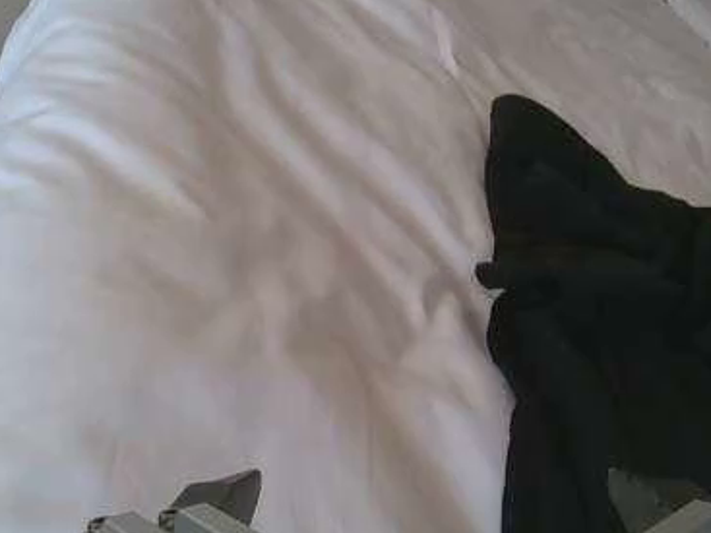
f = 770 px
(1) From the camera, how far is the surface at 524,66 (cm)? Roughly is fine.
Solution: Maybe 79cm.
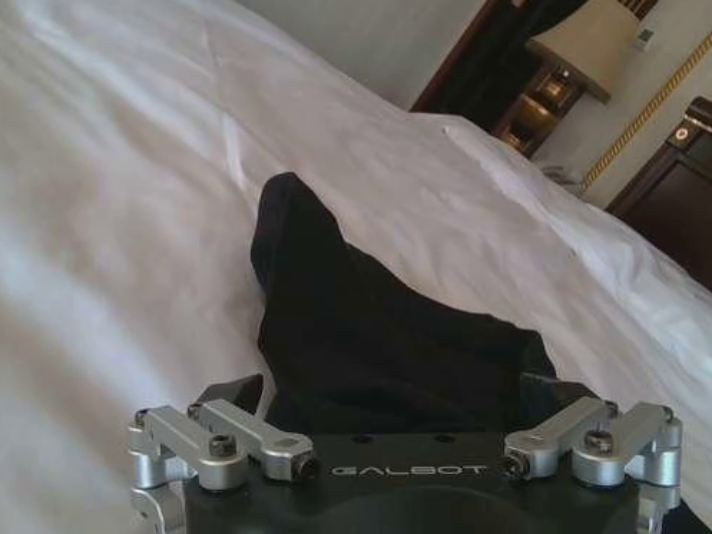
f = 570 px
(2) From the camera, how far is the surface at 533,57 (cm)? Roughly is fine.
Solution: Maybe 347cm.
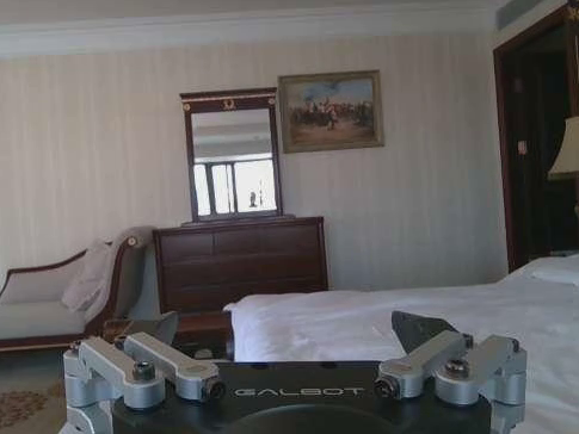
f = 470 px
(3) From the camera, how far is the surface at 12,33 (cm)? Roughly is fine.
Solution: Maybe 341cm.
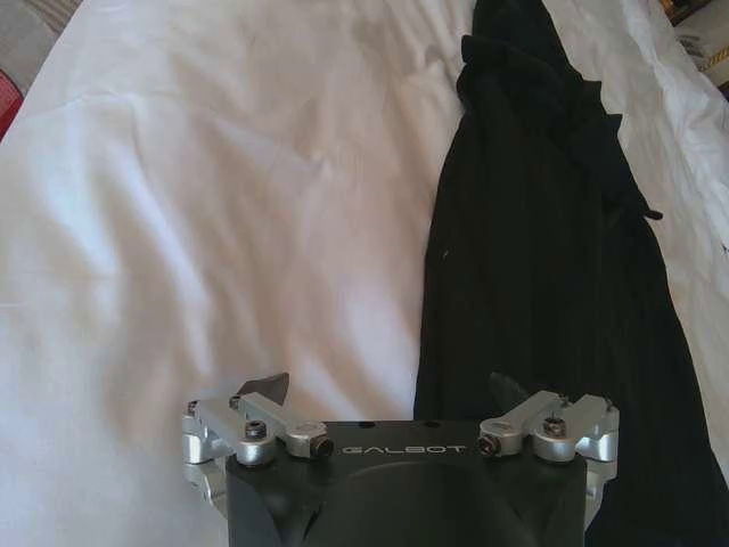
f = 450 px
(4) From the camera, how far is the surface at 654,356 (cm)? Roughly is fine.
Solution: Maybe 49cm.
